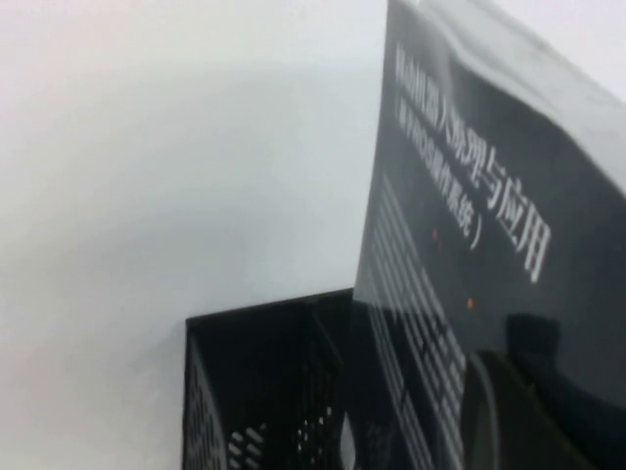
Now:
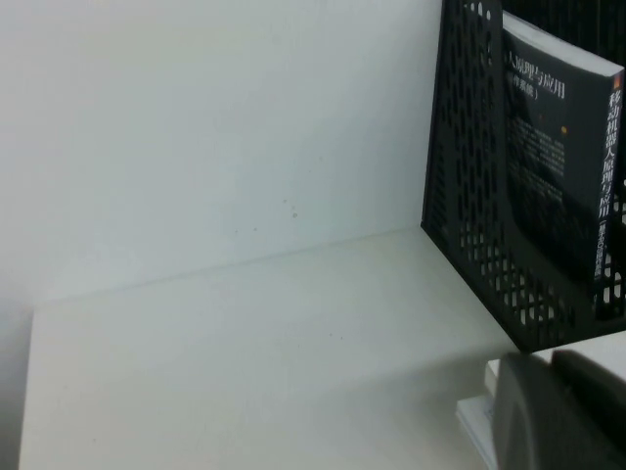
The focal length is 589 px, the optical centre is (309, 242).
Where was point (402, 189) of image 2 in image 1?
out of view
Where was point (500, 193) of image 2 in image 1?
out of view
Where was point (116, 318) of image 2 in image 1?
out of view
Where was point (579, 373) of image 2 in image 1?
on the gripper
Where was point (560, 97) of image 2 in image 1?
out of view
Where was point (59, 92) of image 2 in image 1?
out of view
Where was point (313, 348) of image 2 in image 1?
out of view
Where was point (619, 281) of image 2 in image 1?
out of view
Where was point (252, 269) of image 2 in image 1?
out of view
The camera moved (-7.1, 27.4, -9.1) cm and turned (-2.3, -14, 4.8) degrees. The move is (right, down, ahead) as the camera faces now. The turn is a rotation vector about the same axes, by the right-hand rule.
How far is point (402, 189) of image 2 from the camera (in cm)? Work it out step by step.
In image 1: out of view, so can't triangulate
Depth ≈ 65.7 cm
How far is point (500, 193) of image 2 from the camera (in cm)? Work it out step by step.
In image 1: out of view, so can't triangulate
Depth ≈ 53.2 cm
